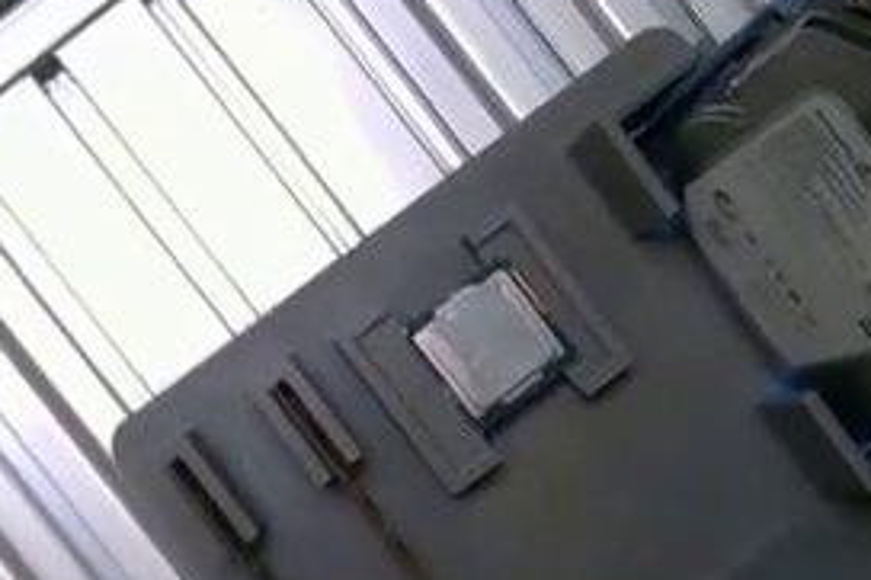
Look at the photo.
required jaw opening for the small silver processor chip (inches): 1.3
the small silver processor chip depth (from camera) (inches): 14.0
